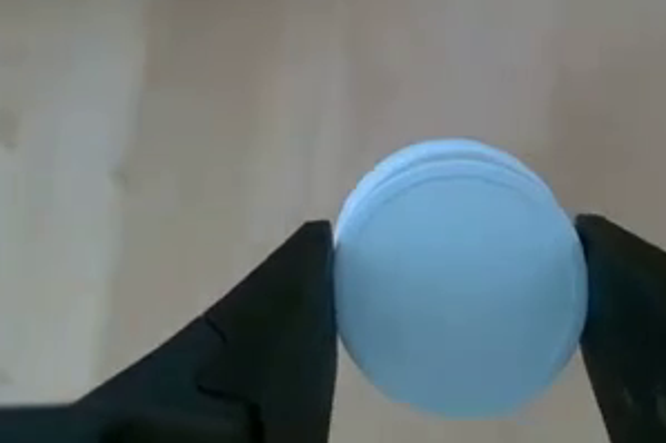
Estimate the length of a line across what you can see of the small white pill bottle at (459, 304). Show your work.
Real size ≈ 3.8 cm
Edges: (459, 139), (459, 417)
Size in pixels = 417 − 139 = 278 px
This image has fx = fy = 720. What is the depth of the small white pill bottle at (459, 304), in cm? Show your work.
Distance from the camera = focal length × real size / size in pixels = 720 × 3.8 / 278 = 9.8 cm
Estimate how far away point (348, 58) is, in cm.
23.8
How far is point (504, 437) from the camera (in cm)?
21.6
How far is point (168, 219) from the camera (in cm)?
24.5
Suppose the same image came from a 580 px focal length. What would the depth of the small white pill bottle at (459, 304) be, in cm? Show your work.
Distance from the camera = focal length × real size / size in pixels = 580 × 3.8 / 278 = 7.9 cm
